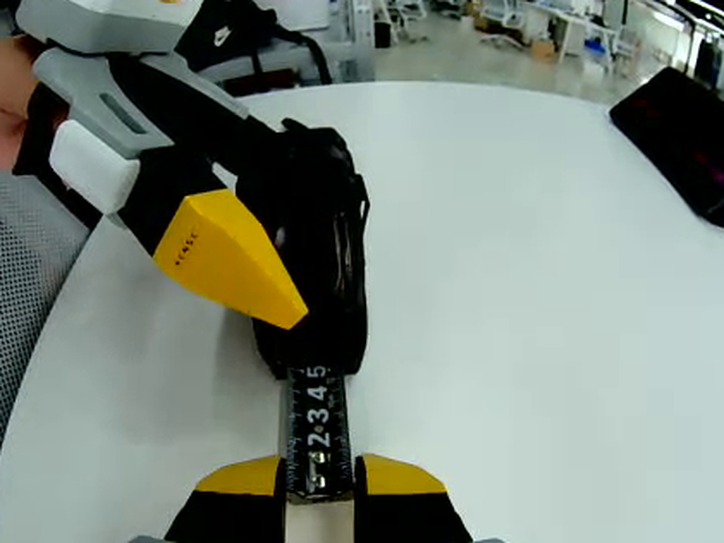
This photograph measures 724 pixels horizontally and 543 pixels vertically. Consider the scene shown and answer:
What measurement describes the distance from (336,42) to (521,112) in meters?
0.713

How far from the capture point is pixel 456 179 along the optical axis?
26.8 cm

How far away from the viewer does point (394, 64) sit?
2.595 metres

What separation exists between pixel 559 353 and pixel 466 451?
0.074m

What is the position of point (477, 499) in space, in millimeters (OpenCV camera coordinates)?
(49, 91, 122)

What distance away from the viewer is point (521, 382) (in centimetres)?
15.7

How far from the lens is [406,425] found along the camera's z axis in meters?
0.145

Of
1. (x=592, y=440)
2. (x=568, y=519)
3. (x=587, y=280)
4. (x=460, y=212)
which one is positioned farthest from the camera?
(x=460, y=212)

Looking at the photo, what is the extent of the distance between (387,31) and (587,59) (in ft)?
8.422

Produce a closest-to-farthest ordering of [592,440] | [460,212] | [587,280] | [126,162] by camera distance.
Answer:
[126,162], [592,440], [587,280], [460,212]

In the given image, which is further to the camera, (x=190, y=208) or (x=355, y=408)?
(x=355, y=408)

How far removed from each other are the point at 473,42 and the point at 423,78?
5.308 ft

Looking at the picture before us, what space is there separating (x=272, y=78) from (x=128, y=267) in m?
0.841

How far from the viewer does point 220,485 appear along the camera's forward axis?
0.077 m

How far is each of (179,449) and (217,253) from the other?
9.4cm

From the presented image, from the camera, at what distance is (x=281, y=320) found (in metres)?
0.123

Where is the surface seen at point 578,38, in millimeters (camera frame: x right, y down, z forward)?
(2624, -2691, 3059)

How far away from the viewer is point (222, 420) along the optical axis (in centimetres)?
14.4

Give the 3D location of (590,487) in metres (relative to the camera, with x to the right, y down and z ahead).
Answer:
(0.107, 0.095, 0.119)

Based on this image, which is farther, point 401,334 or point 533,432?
point 401,334

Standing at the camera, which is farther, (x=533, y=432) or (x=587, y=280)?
(x=587, y=280)

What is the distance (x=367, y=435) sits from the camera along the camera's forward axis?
142mm

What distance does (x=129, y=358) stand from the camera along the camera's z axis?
6.38 inches
